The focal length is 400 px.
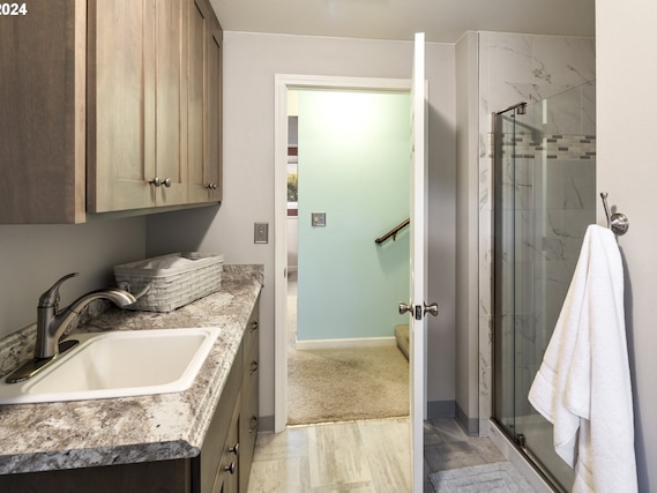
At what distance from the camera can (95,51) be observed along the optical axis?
2.81 ft

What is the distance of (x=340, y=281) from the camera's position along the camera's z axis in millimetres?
3606

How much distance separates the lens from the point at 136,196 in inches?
43.7

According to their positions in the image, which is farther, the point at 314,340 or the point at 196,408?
the point at 314,340

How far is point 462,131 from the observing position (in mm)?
2284

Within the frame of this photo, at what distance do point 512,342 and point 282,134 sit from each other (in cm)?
171

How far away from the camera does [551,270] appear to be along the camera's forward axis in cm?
188

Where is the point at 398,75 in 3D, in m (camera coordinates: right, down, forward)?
(0.41, -0.99, 2.33)

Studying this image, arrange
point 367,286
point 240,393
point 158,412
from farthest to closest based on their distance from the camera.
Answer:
point 367,286 > point 240,393 > point 158,412

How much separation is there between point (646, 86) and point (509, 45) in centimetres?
157

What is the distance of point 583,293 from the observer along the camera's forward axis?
98cm

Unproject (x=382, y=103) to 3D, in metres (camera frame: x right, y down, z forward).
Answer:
(0.48, -1.25, 3.50)

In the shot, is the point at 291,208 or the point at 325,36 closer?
the point at 325,36

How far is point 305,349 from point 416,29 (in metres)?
2.65

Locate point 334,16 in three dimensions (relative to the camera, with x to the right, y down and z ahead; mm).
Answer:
(31, -1165, 2042)

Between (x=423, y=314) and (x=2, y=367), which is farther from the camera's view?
(x=423, y=314)

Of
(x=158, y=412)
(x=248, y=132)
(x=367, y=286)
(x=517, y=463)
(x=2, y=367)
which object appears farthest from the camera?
(x=367, y=286)

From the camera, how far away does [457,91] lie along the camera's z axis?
2.33 m

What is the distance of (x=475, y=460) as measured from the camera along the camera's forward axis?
6.62 feet

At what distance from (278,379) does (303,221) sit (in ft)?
5.20

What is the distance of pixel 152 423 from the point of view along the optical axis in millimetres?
785

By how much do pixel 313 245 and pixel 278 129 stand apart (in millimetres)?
1453

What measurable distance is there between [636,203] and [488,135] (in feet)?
4.65
